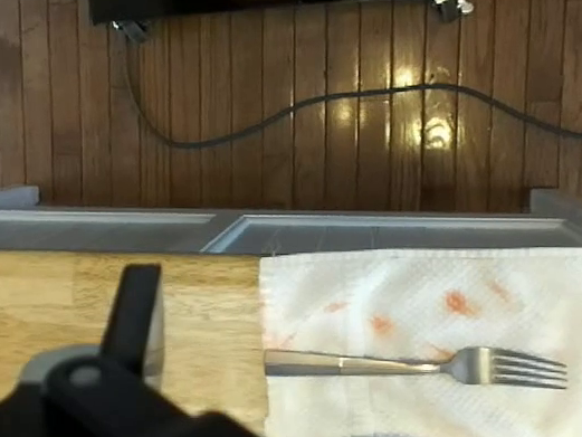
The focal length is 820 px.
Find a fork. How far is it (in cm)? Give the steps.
Position in the image: (480, 366)
Opposite edges: (263, 356), (565, 369)
Apparent size = √((565 − 263)² + (369 − 356)²) = 302 px
Physical size ≈ 21.5 cm
Depth = focal length × physical size ÷ apparent size = 820 × 21.5 ÷ 302 = 58.4 cm
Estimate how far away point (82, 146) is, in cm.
155.1
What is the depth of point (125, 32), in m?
1.472
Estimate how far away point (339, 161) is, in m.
1.495
